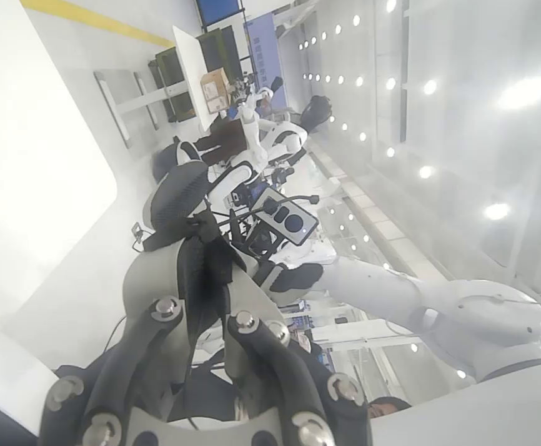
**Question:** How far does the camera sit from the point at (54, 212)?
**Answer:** 14.0 inches

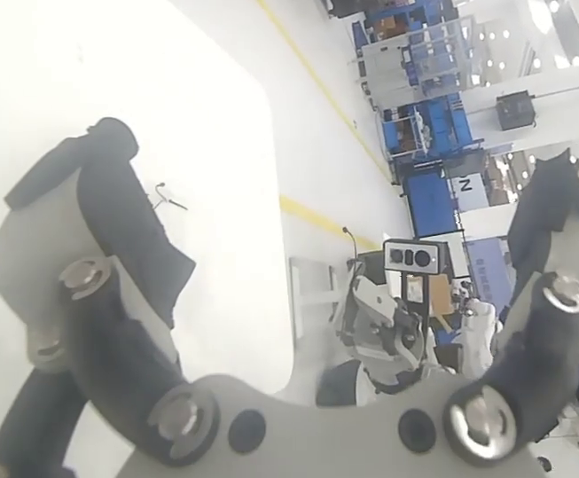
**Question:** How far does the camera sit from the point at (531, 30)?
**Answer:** 198.4 inches

